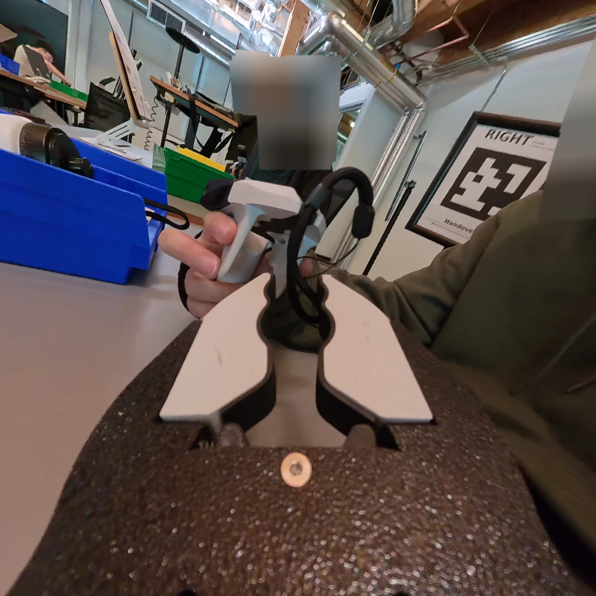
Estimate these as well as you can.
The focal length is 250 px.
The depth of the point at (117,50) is 0.77 m.
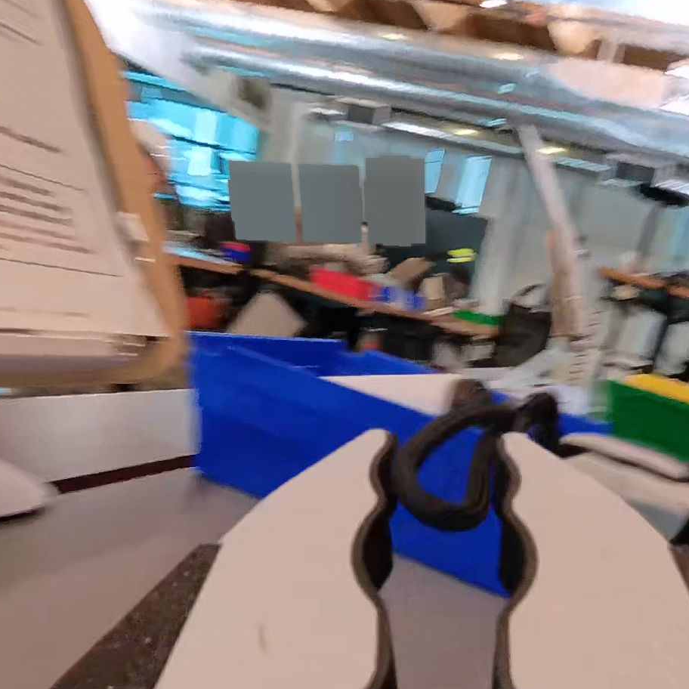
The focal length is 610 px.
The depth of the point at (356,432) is 0.40 m.
